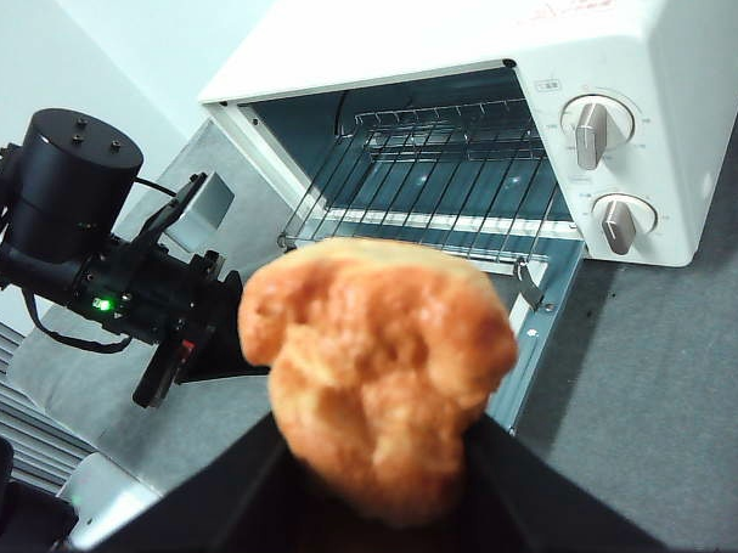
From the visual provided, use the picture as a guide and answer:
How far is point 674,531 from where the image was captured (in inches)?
11.76

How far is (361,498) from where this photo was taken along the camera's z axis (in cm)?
8.4

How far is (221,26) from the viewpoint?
3.589ft

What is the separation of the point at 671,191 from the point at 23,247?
386 millimetres

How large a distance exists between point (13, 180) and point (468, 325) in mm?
341

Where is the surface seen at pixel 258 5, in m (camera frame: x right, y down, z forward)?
(-0.201, -0.493, 0.996)

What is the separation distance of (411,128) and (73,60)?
1.142m

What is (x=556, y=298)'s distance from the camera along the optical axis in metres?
0.378

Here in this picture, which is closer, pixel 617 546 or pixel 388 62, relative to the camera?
pixel 617 546

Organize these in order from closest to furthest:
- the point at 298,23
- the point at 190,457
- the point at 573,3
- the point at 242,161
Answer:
the point at 573,3 < the point at 298,23 < the point at 190,457 < the point at 242,161

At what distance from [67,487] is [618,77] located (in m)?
0.618

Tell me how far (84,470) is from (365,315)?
1.990ft

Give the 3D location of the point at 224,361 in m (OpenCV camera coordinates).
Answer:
(-0.107, 0.063, 0.408)

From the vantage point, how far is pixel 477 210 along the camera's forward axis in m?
0.468

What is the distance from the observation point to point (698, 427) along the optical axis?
0.322 metres

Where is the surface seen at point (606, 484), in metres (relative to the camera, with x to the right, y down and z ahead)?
(0.141, 0.124, 0.329)

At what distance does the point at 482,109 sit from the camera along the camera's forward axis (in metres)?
0.523

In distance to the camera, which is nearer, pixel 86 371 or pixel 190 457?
pixel 190 457

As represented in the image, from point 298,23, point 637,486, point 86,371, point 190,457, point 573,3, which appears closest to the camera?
point 573,3

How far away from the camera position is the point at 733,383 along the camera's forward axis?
12.83 inches

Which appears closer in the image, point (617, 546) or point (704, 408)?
point (617, 546)

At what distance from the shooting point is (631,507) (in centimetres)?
31.5

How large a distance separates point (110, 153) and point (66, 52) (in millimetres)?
1238
